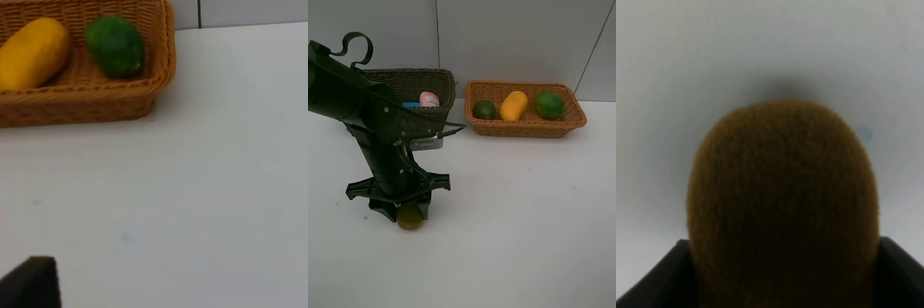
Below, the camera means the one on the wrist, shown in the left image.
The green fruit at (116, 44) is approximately 6.7 cm in width.
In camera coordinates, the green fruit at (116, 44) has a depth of 55.9 cm.
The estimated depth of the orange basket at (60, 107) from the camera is 51.4 cm.
